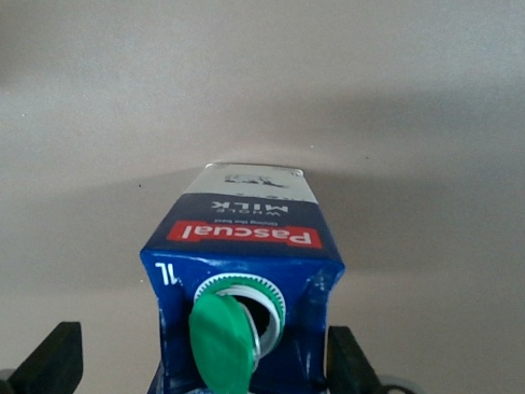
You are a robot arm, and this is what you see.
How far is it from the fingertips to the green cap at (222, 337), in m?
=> 0.039
